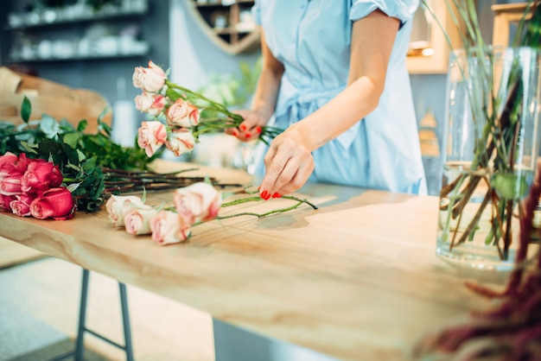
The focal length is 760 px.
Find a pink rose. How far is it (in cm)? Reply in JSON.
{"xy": [197, 202], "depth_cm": 94.7}
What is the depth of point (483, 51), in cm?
89.4
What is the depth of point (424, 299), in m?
0.855
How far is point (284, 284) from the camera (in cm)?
89.0
